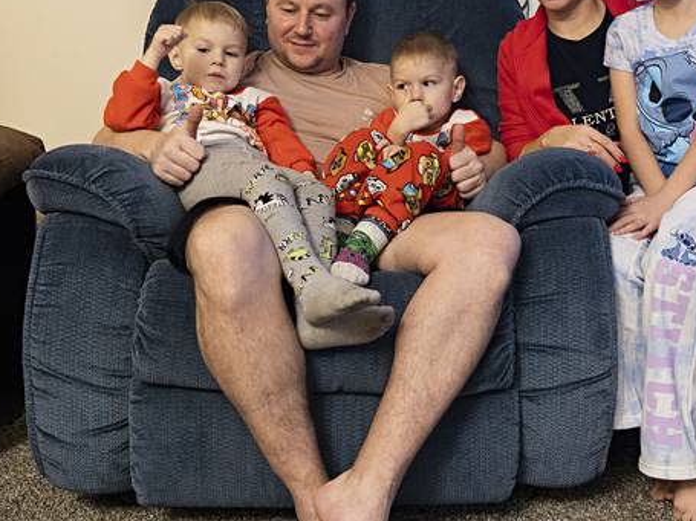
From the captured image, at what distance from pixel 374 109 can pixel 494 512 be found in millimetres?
848

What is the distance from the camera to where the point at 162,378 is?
1605 millimetres

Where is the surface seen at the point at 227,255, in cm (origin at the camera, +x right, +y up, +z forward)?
(-18, 1, 148)

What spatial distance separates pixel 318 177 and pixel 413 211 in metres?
0.25

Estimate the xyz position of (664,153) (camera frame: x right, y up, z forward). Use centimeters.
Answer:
(60, 20, 185)

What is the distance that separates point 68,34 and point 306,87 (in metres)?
1.15

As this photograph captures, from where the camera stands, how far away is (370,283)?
158cm

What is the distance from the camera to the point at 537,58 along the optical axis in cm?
199

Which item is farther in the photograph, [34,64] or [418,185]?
[34,64]

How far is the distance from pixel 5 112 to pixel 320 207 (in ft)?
5.48

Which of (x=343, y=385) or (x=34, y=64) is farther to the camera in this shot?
(x=34, y=64)

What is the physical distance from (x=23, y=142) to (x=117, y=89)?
0.31 metres

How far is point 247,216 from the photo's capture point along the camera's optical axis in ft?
5.11

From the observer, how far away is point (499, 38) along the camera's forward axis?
2266mm

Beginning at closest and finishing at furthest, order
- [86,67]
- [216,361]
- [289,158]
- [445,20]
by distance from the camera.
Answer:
[216,361], [289,158], [445,20], [86,67]

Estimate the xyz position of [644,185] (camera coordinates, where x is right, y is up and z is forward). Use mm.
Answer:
(557, 140, 1825)

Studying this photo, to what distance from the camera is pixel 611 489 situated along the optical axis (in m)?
1.81

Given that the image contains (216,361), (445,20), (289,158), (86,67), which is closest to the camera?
(216,361)

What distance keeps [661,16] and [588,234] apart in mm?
505

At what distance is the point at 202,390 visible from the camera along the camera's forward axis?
161 cm

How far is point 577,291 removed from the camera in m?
1.62

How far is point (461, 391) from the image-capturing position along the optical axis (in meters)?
1.58

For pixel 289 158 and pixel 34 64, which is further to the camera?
pixel 34 64
